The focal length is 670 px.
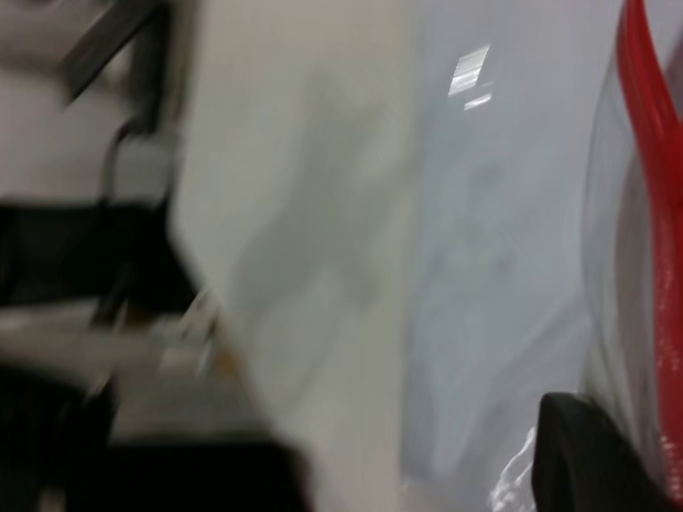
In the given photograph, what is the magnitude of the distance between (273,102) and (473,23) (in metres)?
0.215

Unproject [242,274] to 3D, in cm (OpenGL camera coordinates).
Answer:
(-7.5, -1.4, -50.6)

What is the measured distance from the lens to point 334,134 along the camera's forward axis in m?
0.384

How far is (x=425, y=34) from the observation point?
0.309m

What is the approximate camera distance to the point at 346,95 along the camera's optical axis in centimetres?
37.3

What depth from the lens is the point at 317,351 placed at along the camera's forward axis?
15.17 inches

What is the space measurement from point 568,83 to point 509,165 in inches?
1.42

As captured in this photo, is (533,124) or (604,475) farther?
(533,124)

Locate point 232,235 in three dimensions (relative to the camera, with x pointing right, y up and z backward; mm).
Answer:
(-86, 17, -533)

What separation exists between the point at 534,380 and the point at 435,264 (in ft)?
0.236

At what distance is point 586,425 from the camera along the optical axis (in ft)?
0.360

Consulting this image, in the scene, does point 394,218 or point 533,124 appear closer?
point 533,124

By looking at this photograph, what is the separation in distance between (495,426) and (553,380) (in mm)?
36

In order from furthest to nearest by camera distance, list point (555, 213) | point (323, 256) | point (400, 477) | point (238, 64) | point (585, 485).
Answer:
1. point (238, 64)
2. point (323, 256)
3. point (400, 477)
4. point (555, 213)
5. point (585, 485)

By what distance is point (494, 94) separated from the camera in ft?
0.868

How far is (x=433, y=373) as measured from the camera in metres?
0.287

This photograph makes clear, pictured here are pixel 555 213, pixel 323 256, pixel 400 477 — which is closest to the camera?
pixel 555 213

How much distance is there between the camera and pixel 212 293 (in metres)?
0.565

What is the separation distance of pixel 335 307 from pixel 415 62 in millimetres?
137

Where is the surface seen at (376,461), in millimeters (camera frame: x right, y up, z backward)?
(17, -99, -322)

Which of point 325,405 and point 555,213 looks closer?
point 555,213

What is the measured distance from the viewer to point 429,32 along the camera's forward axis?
30.7 cm

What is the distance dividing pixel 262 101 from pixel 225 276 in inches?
5.71
